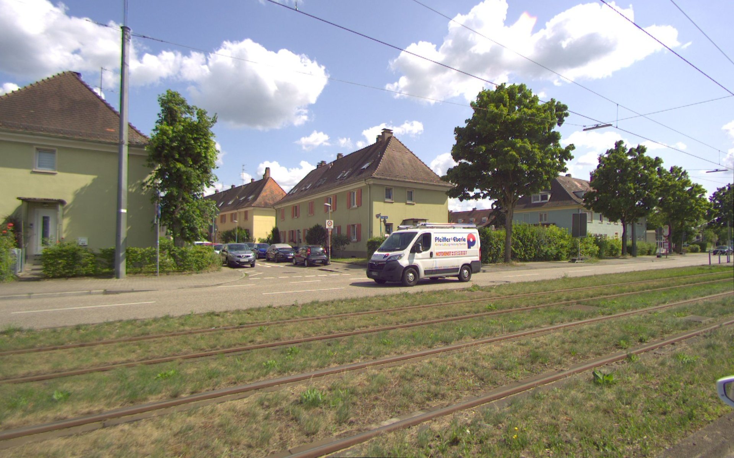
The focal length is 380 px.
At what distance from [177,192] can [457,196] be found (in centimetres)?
1760

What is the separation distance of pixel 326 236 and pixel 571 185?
36.5 m

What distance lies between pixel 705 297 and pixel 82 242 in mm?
25145

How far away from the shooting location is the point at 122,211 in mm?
16385

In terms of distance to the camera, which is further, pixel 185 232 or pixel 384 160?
pixel 384 160

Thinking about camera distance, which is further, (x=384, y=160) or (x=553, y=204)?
(x=553, y=204)

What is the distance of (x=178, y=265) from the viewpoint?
18.1 meters

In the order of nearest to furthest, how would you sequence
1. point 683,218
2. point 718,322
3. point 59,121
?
point 718,322 → point 59,121 → point 683,218

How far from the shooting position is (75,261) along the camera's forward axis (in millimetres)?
15820

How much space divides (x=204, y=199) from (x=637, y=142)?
42.9 metres

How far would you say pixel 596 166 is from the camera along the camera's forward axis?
128ft

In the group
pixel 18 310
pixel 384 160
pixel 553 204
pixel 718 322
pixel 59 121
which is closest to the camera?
pixel 718 322

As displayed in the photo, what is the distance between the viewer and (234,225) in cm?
6098

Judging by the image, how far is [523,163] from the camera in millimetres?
24864

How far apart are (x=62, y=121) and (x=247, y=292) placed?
617 inches

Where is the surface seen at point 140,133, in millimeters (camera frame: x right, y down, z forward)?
(-12881, -5333, 21136)

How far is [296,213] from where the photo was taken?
43820mm

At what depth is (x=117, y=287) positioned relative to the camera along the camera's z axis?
1384cm

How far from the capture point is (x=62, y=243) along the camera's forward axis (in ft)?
56.5

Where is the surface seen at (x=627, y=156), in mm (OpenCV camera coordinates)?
(27924, -7868, 40867)

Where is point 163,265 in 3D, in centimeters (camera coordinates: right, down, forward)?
(-979, 155, 1787)

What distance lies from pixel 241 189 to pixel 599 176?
53.7m

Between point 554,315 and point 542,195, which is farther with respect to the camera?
point 542,195
